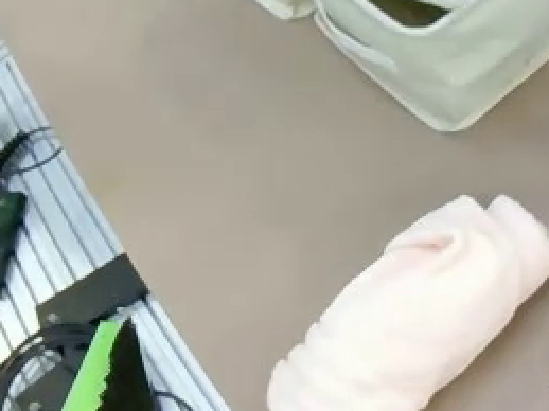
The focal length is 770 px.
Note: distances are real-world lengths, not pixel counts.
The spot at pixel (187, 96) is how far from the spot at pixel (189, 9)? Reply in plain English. The spot at pixel (187, 96) lies at a distance from the spot at pixel (189, 9) of about 12.6 centimetres.
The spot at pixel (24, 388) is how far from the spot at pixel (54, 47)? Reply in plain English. The spot at pixel (24, 388) lies at a distance from the spot at pixel (54, 47) of about 41.0 centimetres.
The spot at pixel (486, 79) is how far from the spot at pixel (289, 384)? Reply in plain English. The spot at pixel (486, 79) lies at a distance from the spot at pixel (289, 384) of about 29.8 centimetres.
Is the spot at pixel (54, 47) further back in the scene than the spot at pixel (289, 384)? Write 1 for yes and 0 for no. 1
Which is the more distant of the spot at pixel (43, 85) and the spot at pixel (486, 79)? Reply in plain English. Ranking the spot at pixel (43, 85) and the spot at pixel (486, 79) by depth, the farther comes out as the spot at pixel (43, 85).
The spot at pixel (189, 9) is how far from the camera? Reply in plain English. Relative to the camera, the spot at pixel (189, 9) sits at a depth of 85.4 centimetres.
